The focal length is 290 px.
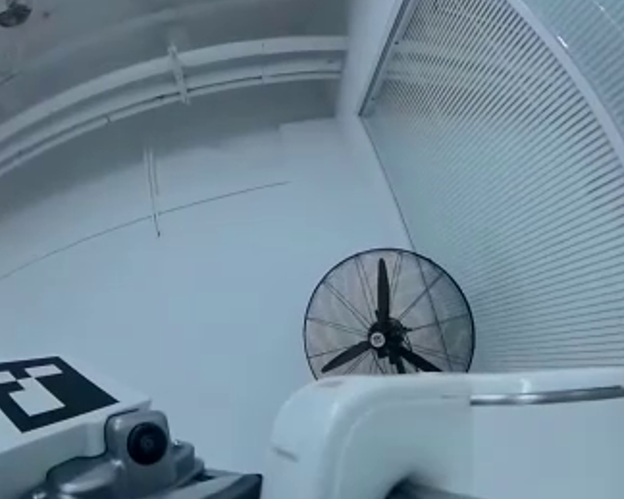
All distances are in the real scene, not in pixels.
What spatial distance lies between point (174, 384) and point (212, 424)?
0.30 m

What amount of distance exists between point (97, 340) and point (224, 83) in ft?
5.32

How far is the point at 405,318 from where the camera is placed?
116.8 centimetres

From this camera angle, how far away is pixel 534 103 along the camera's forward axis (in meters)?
0.71

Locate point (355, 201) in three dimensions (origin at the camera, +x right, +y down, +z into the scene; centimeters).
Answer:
(25.8, -29.4, 178.1)

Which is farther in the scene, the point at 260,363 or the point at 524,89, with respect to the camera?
the point at 260,363

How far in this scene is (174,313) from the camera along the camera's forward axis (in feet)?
4.85

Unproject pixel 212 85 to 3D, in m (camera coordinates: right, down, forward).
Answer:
(-0.561, -0.960, 1.622)

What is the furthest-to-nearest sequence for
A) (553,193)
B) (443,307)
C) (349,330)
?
1. (349,330)
2. (443,307)
3. (553,193)

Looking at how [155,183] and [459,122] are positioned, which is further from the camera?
[155,183]

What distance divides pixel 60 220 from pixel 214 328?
52.52 inches

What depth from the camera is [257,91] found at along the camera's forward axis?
82.15 inches

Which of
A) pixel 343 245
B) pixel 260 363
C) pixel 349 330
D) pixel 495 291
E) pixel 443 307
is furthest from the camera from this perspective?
pixel 343 245

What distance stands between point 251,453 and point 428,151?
1678 mm

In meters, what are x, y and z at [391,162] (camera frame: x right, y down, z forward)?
(0.418, -0.472, 1.552)

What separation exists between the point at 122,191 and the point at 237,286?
101.6cm

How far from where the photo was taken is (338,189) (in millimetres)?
1806

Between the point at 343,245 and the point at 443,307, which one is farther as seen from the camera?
the point at 343,245

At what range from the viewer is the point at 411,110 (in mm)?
1297

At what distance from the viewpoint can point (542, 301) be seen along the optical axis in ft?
2.56

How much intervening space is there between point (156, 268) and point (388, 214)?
133.3cm

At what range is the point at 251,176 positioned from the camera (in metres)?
1.81

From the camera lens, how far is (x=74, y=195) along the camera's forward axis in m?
1.72
